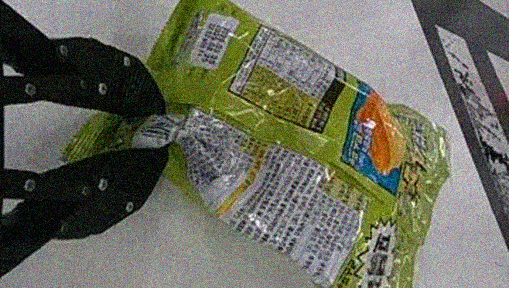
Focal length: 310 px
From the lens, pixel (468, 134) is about 1.95 m away.
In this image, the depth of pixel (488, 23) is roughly 3.02 m.
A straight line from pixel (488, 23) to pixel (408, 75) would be 3.61 m long.
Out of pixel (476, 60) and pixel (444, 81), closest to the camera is pixel (444, 81).
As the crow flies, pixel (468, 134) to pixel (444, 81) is 0.41 m.
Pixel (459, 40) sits 2.49 m from the camera.
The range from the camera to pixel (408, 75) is 0.39 m.
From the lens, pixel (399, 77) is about 0.38 m away.
